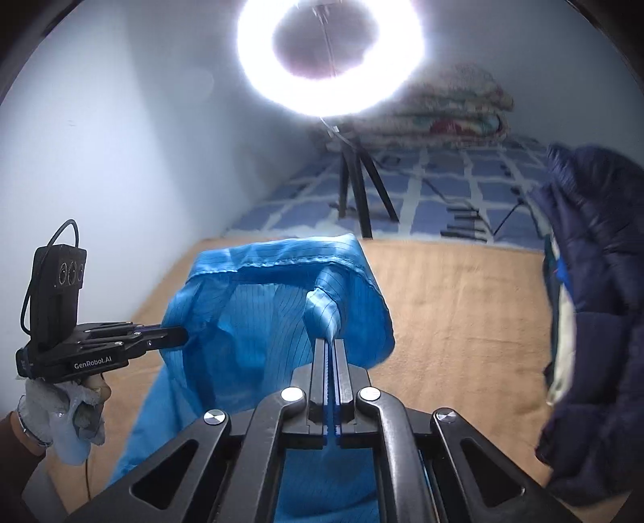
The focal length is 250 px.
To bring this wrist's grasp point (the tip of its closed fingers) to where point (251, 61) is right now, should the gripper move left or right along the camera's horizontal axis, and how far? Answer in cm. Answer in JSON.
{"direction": "left", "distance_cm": 10.9}

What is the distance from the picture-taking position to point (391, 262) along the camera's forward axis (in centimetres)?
32.3

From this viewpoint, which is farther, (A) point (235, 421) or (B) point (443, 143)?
(B) point (443, 143)

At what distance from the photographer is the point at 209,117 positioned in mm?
513

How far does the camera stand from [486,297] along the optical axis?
0.809ft

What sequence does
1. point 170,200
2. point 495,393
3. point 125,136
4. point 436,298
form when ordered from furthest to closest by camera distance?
point 170,200 > point 125,136 > point 436,298 > point 495,393

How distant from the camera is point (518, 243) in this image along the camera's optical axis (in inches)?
11.91

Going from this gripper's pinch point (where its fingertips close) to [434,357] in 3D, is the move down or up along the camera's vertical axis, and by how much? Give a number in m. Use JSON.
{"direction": "down", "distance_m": 0.044}

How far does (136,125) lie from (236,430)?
1.963ft

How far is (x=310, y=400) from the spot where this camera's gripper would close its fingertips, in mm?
52

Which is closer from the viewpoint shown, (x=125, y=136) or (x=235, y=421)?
(x=235, y=421)

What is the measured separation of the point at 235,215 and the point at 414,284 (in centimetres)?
54.6

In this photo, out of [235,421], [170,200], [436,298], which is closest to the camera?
[235,421]

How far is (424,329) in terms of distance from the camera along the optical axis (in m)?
0.242

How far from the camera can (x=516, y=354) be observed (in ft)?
0.615

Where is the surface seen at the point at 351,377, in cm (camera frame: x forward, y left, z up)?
(9.3, -1.2, -4.0)

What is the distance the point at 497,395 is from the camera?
0.168 meters

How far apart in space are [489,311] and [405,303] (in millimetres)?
99

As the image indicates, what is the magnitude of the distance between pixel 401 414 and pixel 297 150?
2.970 ft

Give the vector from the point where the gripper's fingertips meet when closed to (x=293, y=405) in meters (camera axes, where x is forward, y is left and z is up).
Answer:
(-0.055, 0.010, -0.006)

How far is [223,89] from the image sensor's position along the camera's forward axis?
0.512 metres

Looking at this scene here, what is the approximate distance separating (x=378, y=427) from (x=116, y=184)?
0.582 metres

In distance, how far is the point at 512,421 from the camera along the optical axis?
144mm

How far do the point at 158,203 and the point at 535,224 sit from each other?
763 mm

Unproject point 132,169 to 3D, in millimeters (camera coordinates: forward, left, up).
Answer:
(394, 397, 221)

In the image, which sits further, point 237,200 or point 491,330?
point 237,200

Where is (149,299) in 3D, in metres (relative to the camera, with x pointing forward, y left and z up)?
(0.474, 0.383, -0.057)
